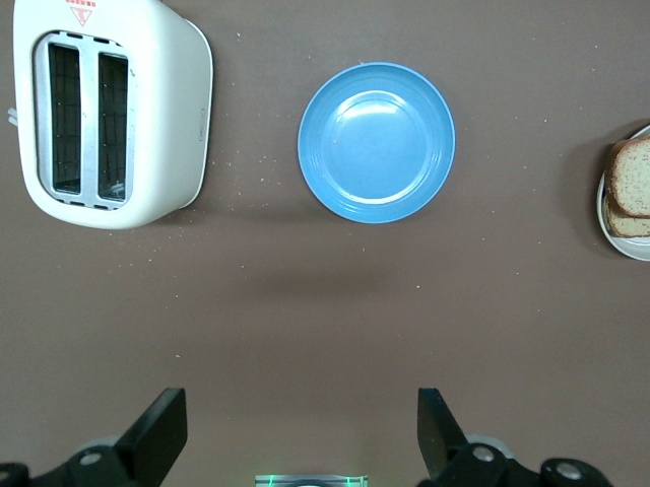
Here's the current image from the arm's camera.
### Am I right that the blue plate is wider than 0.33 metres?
no

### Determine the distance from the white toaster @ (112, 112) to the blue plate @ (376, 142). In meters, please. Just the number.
0.303

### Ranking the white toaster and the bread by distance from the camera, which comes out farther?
bread

